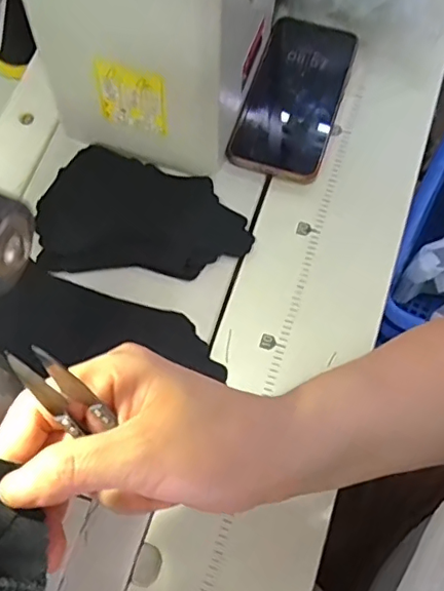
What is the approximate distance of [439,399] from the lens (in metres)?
0.288

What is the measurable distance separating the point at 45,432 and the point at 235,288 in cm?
23.1

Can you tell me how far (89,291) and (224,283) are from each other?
10.1 cm

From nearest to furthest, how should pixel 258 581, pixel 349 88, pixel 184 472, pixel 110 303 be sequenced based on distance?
pixel 184 472
pixel 258 581
pixel 110 303
pixel 349 88

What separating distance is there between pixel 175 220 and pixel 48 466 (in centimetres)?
26.9

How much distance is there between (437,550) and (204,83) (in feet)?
0.987

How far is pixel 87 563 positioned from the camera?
1.168 feet

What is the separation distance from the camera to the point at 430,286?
0.888m

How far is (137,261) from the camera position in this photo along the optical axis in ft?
1.439

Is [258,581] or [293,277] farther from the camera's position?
[293,277]

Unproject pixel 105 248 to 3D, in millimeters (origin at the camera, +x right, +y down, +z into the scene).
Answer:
(-88, -35, 439)

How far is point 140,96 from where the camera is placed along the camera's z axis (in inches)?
16.11

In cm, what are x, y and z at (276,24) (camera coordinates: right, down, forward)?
(5.1, -25.0, 55.1)

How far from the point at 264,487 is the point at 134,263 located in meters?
0.242

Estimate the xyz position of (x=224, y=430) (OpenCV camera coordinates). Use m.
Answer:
(0.001, 0.053, 0.222)

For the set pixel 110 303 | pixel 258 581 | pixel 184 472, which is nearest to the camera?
pixel 184 472

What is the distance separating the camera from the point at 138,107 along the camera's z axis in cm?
41.9

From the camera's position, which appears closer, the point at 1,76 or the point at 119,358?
the point at 119,358

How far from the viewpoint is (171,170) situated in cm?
47.6

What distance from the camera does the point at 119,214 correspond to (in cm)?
44.0

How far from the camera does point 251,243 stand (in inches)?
17.95

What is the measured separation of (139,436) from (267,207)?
0.945 ft
